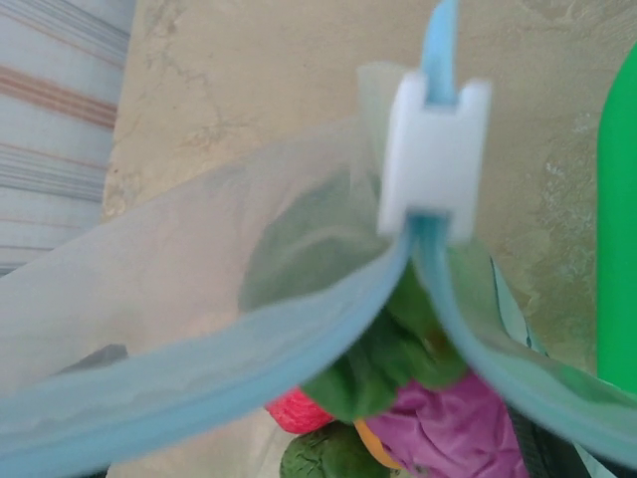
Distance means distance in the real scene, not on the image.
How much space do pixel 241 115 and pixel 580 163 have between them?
275 millimetres

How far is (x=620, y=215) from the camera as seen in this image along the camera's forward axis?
0.125 metres

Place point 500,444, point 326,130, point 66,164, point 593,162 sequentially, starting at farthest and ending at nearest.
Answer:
point 66,164
point 326,130
point 593,162
point 500,444

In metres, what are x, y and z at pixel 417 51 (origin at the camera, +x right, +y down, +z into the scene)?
(0.071, -0.130, 0.273)

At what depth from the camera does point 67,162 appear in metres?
0.516

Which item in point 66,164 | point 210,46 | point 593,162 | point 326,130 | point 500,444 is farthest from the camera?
point 66,164

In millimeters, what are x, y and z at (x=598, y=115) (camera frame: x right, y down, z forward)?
(153, -66, 210)

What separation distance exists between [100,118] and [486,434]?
0.589 metres

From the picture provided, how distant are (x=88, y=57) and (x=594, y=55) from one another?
565 millimetres

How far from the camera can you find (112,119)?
55.4 centimetres

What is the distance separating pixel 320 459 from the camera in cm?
22.0

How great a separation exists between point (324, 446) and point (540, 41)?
26.8 centimetres

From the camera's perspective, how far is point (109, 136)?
555 mm

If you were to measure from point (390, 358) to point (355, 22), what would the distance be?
0.274 meters

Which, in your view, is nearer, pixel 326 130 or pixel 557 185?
pixel 557 185

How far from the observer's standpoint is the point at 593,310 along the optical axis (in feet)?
0.667

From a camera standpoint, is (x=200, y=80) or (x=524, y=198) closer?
(x=524, y=198)

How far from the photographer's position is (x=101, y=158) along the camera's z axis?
0.549 metres

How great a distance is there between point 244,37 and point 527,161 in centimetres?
28.5

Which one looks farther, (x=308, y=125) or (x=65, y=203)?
(x=65, y=203)

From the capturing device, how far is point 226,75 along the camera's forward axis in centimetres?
38.6

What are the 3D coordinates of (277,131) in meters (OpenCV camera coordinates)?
(-0.034, -0.091, 0.340)

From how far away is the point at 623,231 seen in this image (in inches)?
4.90
